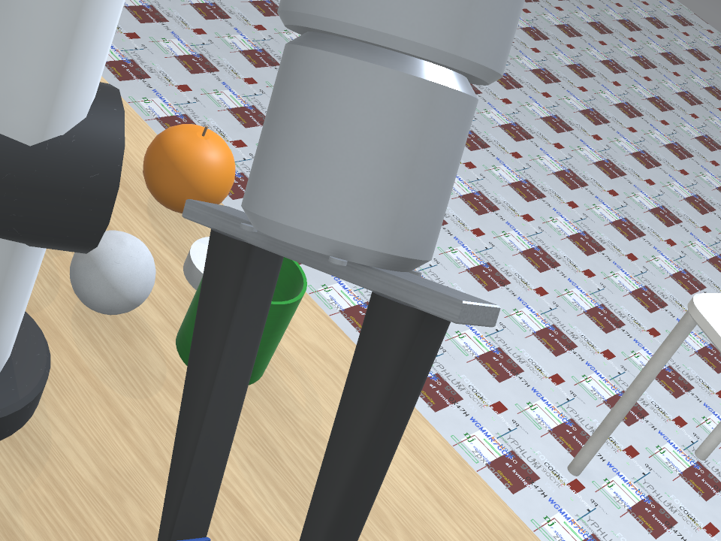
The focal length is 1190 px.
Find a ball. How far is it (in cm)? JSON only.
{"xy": [113, 274], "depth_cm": 91.2}
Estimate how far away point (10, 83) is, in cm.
65.8
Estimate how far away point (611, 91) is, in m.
3.96
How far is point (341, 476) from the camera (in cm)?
31.5
